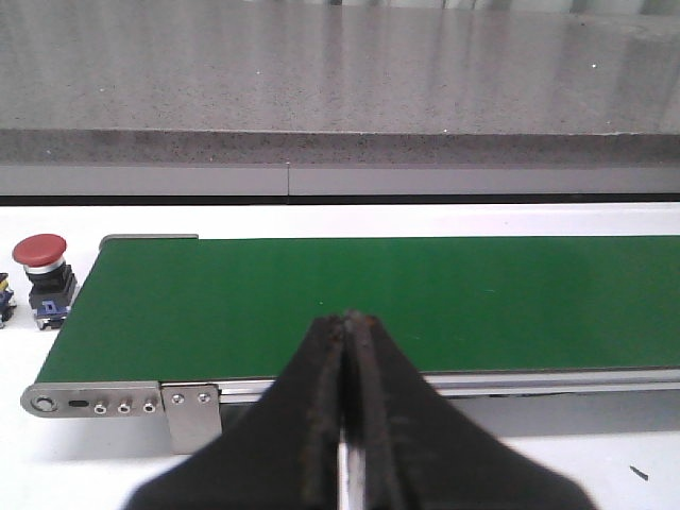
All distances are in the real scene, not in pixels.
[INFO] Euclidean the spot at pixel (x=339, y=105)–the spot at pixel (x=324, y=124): 61 mm
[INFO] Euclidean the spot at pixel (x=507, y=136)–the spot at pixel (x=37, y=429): 517 mm
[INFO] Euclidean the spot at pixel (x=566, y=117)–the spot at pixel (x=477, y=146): 127 mm
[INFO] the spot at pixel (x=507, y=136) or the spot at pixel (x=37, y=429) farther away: the spot at pixel (x=507, y=136)
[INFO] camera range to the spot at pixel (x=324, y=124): 583 mm
